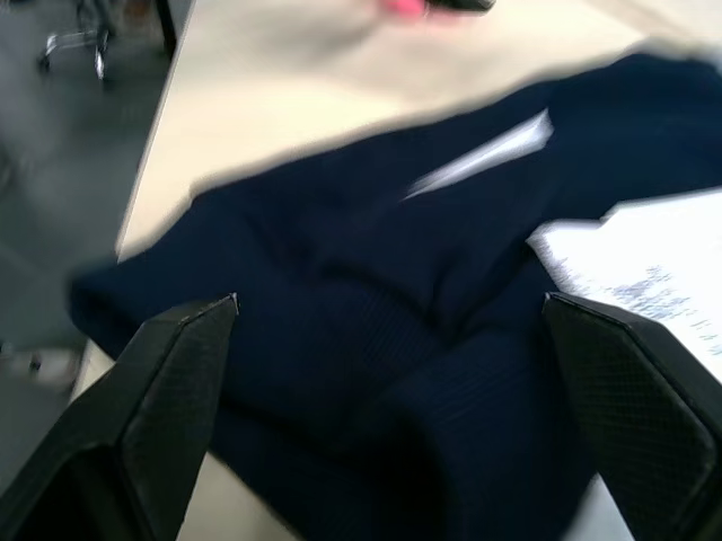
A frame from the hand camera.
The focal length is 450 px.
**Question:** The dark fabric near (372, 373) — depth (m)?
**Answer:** 0.10 m

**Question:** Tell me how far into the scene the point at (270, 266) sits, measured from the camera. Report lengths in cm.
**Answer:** 12 cm

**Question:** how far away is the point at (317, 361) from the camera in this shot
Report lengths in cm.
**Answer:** 10 cm

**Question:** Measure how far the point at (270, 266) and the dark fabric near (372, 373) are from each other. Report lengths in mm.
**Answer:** 44 mm

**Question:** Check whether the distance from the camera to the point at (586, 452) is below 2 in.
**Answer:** no

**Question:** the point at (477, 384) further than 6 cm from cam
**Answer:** yes

